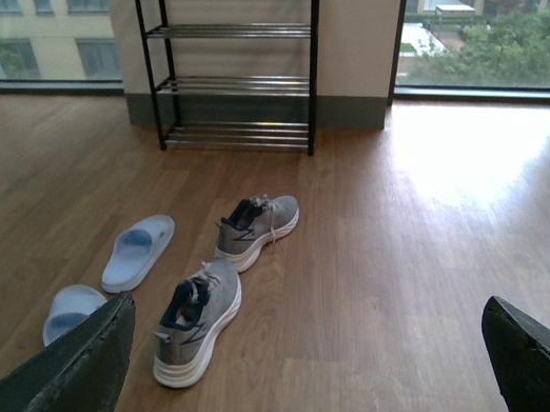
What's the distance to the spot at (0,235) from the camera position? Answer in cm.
101.2 cm
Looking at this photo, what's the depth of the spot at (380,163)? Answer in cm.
132.6 cm
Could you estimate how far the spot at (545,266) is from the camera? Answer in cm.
88.4 cm
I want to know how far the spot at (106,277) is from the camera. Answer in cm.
82.7 cm
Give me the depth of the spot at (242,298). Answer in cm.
81.7 cm
